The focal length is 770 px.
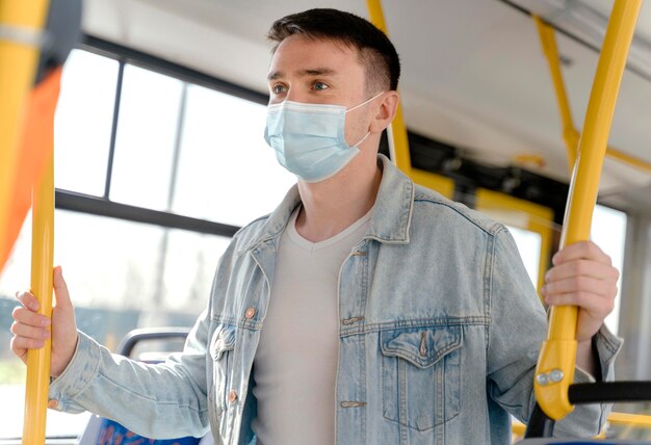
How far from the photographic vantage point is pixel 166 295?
3.83 m

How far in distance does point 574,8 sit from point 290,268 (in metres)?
2.07

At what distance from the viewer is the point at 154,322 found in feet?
12.4

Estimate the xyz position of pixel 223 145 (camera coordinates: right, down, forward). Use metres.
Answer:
(-0.54, -0.41, 4.07)

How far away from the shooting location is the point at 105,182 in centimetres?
343

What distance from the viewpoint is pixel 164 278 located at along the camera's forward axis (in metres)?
3.83

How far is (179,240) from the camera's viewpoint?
3795 mm

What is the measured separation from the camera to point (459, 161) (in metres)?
5.35

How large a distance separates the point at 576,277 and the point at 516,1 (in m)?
2.31

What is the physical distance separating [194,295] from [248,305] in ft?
7.76

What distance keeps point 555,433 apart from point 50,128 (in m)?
1.08

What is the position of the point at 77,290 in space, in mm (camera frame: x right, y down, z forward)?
(-1121, 308, 3484)

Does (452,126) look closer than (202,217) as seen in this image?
No

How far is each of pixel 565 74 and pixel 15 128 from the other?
3843 millimetres

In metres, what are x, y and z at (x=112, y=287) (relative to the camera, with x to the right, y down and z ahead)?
(-1.00, 0.31, 3.62)

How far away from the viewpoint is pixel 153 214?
3559mm

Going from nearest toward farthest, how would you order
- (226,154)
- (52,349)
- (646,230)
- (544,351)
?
(544,351) → (52,349) → (226,154) → (646,230)

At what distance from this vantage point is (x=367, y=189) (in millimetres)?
1751

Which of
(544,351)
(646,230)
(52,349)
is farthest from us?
(646,230)

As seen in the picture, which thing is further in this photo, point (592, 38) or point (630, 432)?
point (630, 432)

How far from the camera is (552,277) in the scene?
1142 millimetres

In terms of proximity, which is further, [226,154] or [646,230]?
[646,230]

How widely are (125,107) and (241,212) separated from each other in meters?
0.85
